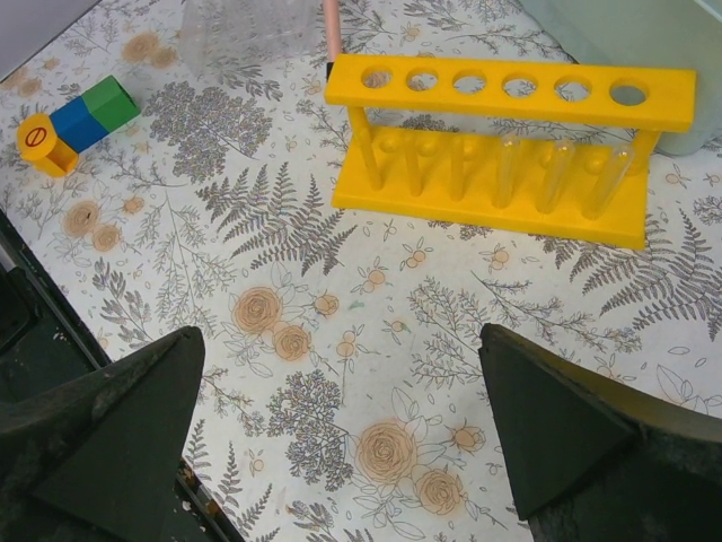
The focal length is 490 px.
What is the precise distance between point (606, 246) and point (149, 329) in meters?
0.360

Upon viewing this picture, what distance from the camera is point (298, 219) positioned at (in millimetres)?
412

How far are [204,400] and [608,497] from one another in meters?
0.332

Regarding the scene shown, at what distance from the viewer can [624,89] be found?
30.6cm

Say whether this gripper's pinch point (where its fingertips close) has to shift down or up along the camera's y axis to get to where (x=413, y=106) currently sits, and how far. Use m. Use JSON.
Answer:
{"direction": "up", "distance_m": 0.130}

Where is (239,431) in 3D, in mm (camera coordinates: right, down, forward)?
(-88, 117, 349)

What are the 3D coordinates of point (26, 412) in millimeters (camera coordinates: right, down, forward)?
(-58, 24, 81)

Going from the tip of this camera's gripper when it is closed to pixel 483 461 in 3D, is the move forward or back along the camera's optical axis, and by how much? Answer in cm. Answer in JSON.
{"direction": "forward", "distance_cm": 16.6}

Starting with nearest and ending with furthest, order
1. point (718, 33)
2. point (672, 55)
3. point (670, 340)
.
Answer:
1. point (718, 33)
2. point (672, 55)
3. point (670, 340)

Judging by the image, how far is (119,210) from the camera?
1.483ft

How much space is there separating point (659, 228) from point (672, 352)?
0.091 meters

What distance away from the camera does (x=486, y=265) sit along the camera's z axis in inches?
14.46

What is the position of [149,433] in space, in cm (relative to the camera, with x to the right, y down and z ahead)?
(-4.7, 3.6, 10.6)

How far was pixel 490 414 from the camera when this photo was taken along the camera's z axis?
1.067 ft

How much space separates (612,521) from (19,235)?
547mm

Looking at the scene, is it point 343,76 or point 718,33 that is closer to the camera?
point 718,33

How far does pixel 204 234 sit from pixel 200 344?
0.977 ft

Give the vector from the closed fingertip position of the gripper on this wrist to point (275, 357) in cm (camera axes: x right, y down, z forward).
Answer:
(-5.8, 4.5, 21.8)

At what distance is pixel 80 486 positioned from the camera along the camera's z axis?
3.09 inches

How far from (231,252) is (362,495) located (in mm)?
217

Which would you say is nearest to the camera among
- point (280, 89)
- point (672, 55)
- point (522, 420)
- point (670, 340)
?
point (522, 420)

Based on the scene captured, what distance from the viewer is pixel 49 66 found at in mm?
559

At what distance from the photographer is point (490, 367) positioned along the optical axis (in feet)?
0.462

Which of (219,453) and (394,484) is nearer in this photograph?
(394,484)

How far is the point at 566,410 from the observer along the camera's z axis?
0.302 ft

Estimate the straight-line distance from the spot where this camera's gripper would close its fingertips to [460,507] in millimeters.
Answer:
215

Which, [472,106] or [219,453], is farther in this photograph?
[219,453]
